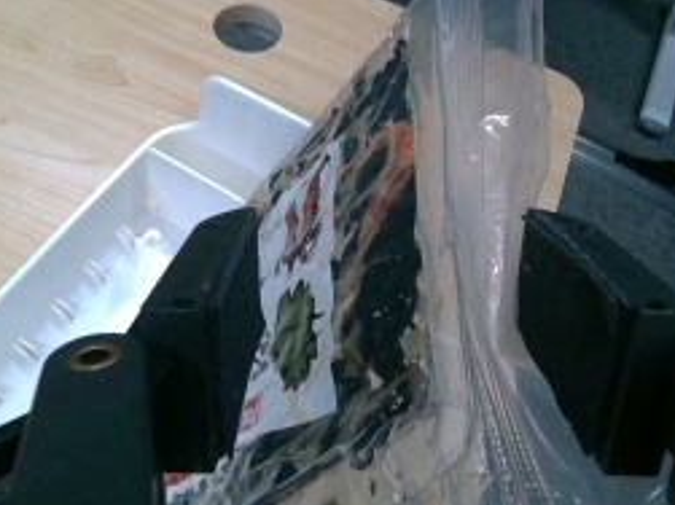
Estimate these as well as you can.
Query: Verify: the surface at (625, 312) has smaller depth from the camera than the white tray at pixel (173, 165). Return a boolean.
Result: true
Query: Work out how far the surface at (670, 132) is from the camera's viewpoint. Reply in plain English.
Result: Approximately 1.313 m.
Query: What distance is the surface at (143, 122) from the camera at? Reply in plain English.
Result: Somewhere near 0.370 m.
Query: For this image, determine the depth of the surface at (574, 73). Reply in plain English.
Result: Roughly 1.351 m from the viewpoint.
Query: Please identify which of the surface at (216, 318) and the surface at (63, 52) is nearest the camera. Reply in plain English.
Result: The surface at (216, 318) is closer.
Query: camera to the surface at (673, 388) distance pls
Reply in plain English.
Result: About 0.074 m.
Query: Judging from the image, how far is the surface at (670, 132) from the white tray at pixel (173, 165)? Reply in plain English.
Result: Best guess: 1.341 m.
